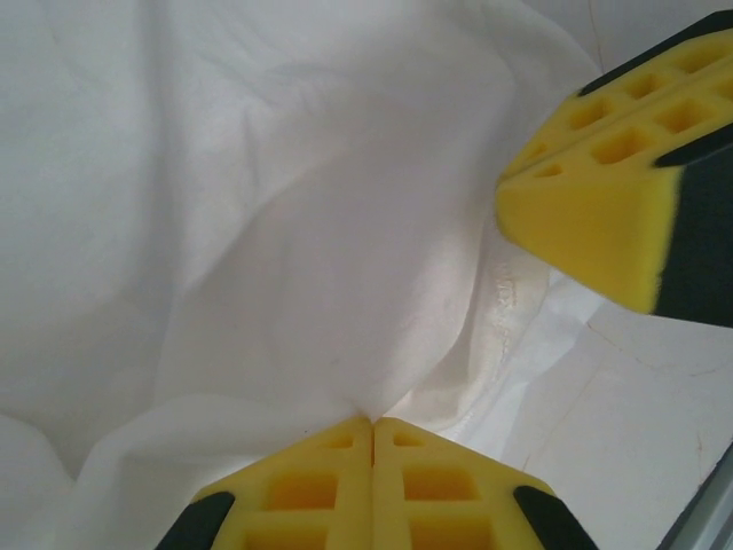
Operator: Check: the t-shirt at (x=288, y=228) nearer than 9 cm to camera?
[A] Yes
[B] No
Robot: B
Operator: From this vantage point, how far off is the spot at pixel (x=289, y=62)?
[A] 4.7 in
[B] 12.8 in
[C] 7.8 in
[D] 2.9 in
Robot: C
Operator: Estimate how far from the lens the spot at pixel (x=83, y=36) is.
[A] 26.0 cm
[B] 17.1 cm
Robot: B
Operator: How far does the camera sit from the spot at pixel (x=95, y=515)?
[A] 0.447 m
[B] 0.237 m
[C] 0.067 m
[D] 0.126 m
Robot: D
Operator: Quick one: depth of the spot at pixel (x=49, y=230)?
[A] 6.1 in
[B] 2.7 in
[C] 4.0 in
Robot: A
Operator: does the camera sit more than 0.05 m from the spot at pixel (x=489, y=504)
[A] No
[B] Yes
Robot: B
